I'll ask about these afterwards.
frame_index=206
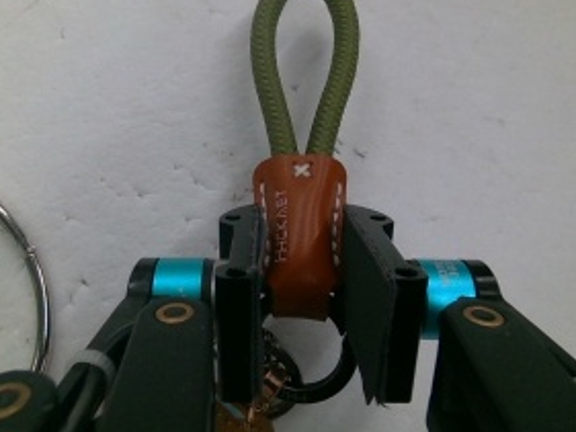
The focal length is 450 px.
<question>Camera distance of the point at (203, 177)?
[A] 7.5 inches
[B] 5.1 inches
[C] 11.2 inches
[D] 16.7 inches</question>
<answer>B</answer>
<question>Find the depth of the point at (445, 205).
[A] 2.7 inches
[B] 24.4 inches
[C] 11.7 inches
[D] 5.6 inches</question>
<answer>D</answer>
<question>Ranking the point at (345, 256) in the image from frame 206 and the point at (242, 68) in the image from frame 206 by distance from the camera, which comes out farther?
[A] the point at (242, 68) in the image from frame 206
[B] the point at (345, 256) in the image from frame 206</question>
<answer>A</answer>
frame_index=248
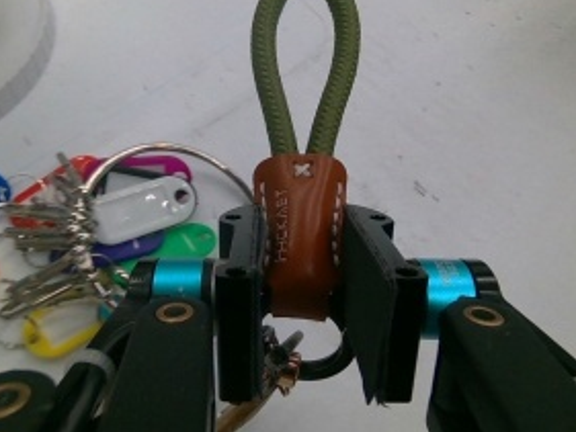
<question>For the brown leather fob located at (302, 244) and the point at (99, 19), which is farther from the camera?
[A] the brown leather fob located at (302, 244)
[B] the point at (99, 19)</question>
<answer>B</answer>
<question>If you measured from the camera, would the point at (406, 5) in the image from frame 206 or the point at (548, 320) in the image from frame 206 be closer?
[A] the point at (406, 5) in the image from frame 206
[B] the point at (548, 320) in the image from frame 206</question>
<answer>B</answer>
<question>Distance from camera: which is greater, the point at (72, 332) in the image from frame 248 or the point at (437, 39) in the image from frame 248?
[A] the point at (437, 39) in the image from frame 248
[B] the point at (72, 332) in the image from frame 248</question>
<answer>A</answer>
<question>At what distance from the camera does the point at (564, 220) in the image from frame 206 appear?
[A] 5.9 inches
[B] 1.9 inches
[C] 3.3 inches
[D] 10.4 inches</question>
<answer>A</answer>
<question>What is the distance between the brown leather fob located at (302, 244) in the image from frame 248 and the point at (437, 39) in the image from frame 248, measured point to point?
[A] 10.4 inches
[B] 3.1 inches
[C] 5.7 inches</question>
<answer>A</answer>
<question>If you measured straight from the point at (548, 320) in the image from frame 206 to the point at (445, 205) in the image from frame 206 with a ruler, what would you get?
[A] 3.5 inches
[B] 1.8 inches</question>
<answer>B</answer>
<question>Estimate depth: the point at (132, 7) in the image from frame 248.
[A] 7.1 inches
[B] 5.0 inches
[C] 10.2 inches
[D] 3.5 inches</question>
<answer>C</answer>
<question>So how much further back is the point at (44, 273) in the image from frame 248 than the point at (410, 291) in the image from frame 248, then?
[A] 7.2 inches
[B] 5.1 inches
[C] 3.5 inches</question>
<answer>C</answer>
